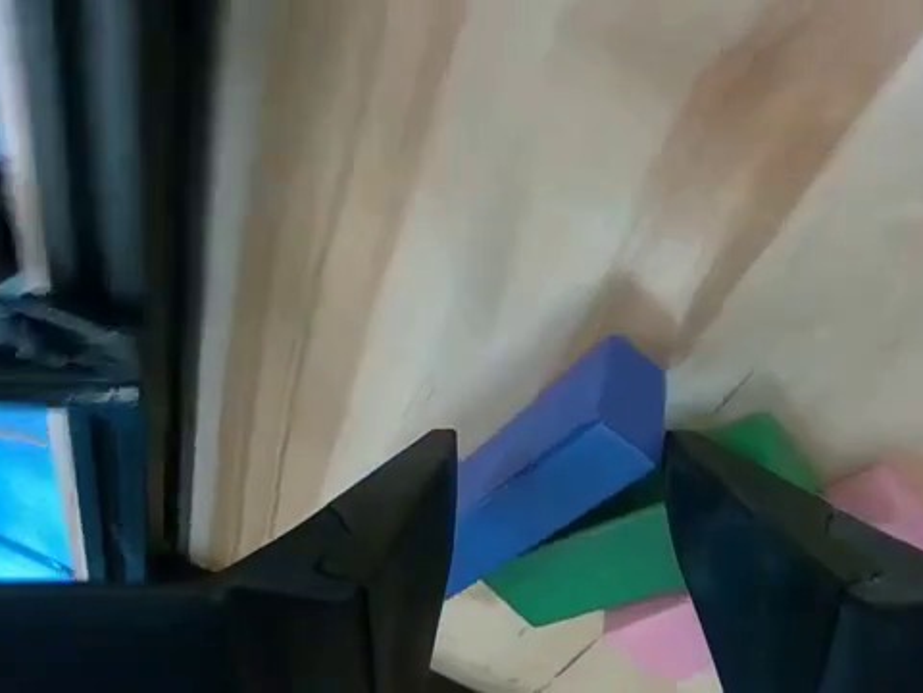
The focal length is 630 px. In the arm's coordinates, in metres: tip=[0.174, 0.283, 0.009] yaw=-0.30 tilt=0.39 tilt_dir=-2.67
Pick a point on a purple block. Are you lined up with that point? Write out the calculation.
Purple block: at (554, 472)
Going straight down, the gripper lands at: (569, 461)
Gap right in the image ≈ -0.001 m
Gap up in the image ≈ 0.003 m
Image right, in the arm's axes = (cos(yaw), sin(yaw)) = (cos(-0.30), sin(-0.30)) = (0.955, -0.296)
Image up, in the arm's axes = (-sin(yaw), cos(yaw)) = (0.296, 0.955)
Move = gap right × image right + gap up × image up = -0.001 × (0.955, -0.296) + 0.003 × (0.296, 0.955) = (0.000, 0.003) m
New position = tip + move = (0.174, 0.283) + (0.000, 0.003) = (0.174, 0.286) m
Length of the move = √(0.000² + 0.003²) = 0.003 m
Lined up (within 0.02 m)? 0.003 < 0.02, so yes
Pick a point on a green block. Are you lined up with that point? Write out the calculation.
Green block: at (604, 564)
Going straight down, the gripper lands at: (569, 461)
Gap right in the image ≈ 0.008 m
Gap up in the image ≈ -0.027 m
Image right, in the arm's axes = (cos(yaw), sin(yaw)) = (cos(-0.30), sin(-0.30)) = (0.955, -0.296)
Image up, in the arm's axes = (-sin(yaw), cos(yaw)) = (0.296, 0.955)
Move = gap right × image right + gap up × image up = 0.008 × (0.955, -0.296) + (-0.027) × (0.296, 0.955) = (0.000, -0.028) m
New position = tip + move = (0.174, 0.283) + (0.000, -0.028) = (0.174, 0.255) m
Length of the move = √(0.000² + (-0.028)²) = 0.028 m
Lined up (within 0.02 m)? 0.028 ≥ 0.02, so no
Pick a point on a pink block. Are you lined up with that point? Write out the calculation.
Pink block: at (893, 511)
Going straight down, the gripper lands at: (569, 461)
Gap right in the image ≈ 0.059 m
Gap up in the image ≈ -0.013 m
Image right, in the arm's axes = (cos(yaw), sin(yaw)) = (cos(-0.30), sin(-0.30)) = (0.955, -0.296)
Image up, in the arm's axes = (-sin(yaw), cos(yaw)) = (0.296, 0.955)
Move = gap right × image right + gap up × image up = 0.059 × (0.955, -0.296) + (-0.013) × (0.296, 0.955) = (0.052, -0.030) m
New position = tip + move = (0.174, 0.283) + (0.052, -0.030) = (0.226, 0.253) m
Length of the move = √(0.052² + (-0.030)²) = 0.060 m
Lined up (within 0.02 m)? 0.060 ≥ 0.02, so no
